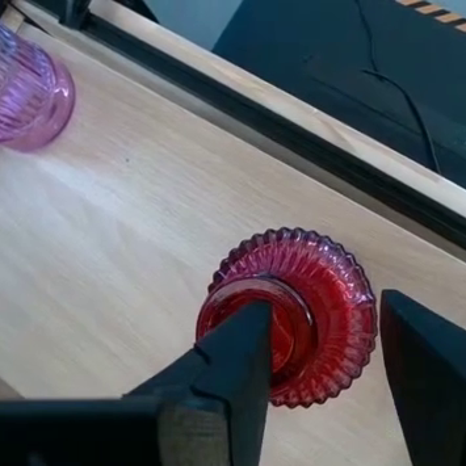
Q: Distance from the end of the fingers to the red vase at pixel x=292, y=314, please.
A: approximately 1.2 cm
